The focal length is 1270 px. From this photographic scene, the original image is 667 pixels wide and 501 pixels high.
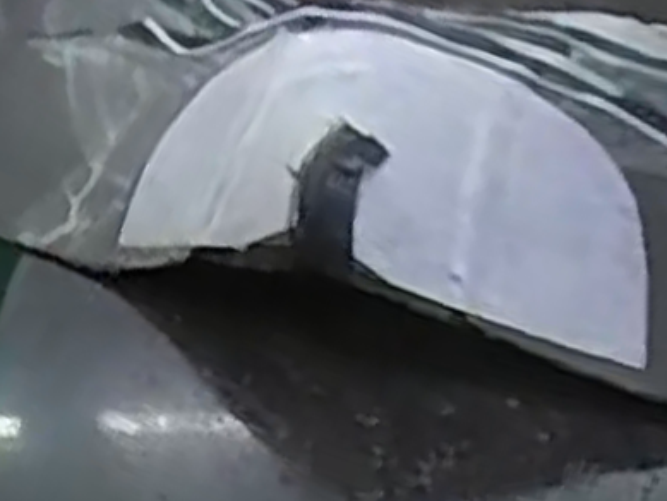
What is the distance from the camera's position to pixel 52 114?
0.379 m

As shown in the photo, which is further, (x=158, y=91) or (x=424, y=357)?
(x=158, y=91)

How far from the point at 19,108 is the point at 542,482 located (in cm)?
19.6

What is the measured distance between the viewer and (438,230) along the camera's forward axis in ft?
0.904

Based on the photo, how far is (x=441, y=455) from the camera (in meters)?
0.288

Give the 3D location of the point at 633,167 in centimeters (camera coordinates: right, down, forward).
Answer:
(7.1, -2.0, 29.8)

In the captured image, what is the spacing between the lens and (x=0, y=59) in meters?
0.390

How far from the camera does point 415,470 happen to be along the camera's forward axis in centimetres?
28.6

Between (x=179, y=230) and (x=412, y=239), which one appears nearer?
(x=412, y=239)

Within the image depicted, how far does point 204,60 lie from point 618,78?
4.40 inches

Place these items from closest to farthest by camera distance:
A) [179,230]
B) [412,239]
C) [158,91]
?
[412,239], [179,230], [158,91]

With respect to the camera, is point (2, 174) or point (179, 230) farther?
point (2, 174)

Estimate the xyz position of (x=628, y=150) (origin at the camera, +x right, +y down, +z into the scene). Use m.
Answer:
(0.070, -0.024, 0.297)

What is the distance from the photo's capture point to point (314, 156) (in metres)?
0.279

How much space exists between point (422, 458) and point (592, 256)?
60mm

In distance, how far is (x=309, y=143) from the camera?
28.2 centimetres

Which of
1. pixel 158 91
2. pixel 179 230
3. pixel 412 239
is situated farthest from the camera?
pixel 158 91

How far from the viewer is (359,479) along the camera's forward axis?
0.288m

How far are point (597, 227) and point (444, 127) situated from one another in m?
0.042

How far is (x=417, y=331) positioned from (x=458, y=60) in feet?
0.215

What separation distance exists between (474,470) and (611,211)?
66mm

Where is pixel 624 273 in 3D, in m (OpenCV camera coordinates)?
(0.066, 0.005, 0.285)

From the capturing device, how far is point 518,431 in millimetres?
290
